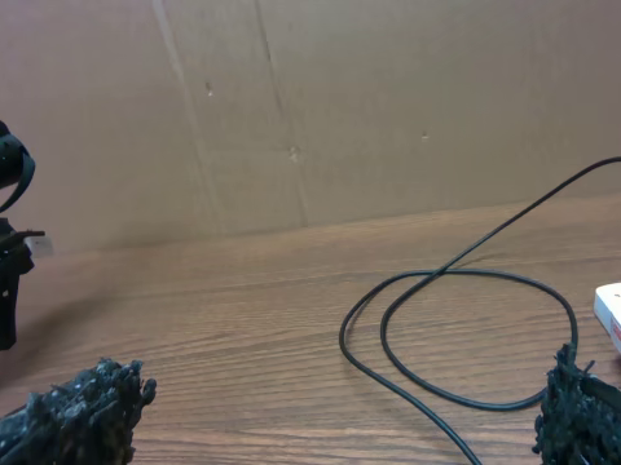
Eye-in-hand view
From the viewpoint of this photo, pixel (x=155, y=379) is 41.5 centimetres away.
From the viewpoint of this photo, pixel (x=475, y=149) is 56.9 centimetres away.
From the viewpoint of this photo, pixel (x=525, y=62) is 51.3 centimetres away.
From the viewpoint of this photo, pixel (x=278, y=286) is 52.4 centimetres away.
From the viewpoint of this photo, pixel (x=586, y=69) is 50.0 centimetres away.
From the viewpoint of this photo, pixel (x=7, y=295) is 46.0 centimetres away.
